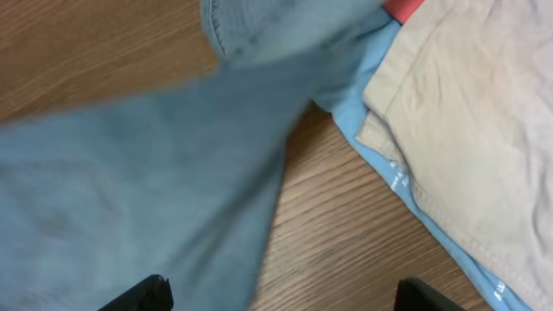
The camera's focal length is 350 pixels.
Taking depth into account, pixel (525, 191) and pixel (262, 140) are 23.5 cm apart.
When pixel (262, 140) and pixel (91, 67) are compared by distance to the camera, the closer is pixel (262, 140).
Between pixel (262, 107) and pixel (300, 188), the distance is 8.7 cm.
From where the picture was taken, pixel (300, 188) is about 33.5 cm away.
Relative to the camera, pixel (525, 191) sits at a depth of 29.6 cm.
